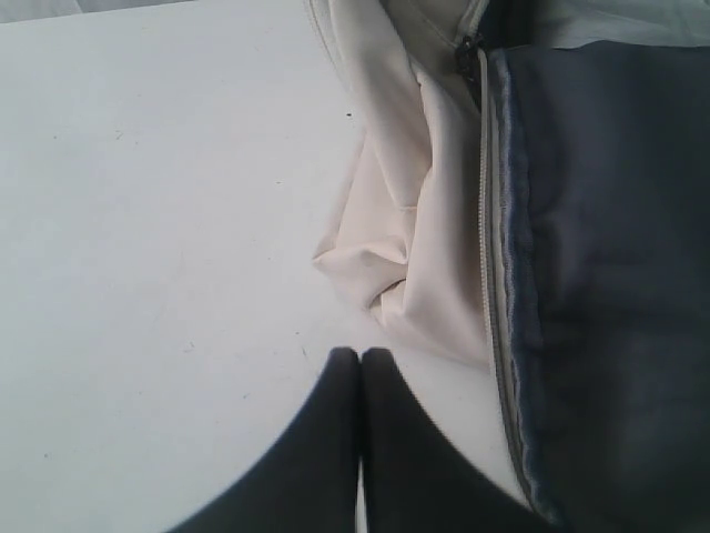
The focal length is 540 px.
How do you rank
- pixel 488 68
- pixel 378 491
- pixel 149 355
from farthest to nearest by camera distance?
pixel 149 355 > pixel 488 68 > pixel 378 491

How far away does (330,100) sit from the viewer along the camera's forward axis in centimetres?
45.2

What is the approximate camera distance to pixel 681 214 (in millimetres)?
183

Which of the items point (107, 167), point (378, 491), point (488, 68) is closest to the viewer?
point (378, 491)

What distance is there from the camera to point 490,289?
18.8 cm

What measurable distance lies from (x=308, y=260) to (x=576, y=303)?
6.75 inches

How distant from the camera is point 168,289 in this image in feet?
1.06

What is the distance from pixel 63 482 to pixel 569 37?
0.35 m

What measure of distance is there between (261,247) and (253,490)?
0.27 metres

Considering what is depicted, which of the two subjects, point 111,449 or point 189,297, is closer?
point 111,449

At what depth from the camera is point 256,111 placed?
0.45 meters

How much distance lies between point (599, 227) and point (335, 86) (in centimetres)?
32.6

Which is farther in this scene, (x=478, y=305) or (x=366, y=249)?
(x=366, y=249)

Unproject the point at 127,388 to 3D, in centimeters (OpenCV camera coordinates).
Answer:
(-11.5, 7.4, 27.8)

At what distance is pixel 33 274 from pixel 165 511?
190mm

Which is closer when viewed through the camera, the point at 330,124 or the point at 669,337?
the point at 669,337

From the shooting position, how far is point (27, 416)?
0.28 m

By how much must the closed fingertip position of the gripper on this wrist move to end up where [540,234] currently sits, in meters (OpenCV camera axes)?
(0.063, -0.034, 0.071)

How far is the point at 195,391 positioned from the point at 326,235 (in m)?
0.11

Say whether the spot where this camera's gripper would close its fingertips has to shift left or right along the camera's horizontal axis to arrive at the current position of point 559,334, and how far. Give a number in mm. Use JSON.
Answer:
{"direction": "right", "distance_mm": 68}

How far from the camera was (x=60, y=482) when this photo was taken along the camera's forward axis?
9.77 inches

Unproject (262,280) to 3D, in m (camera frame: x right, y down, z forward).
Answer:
(-0.053, 0.023, 0.317)

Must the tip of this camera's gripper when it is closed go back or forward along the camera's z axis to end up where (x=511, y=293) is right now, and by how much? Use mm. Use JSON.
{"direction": "forward", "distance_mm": 65}

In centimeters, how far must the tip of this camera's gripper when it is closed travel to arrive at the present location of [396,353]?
15.4

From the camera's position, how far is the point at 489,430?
0.782 feet

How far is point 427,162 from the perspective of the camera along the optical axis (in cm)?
21.7

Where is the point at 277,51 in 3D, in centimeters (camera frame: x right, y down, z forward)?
(-7.4, -18.4, 53.2)
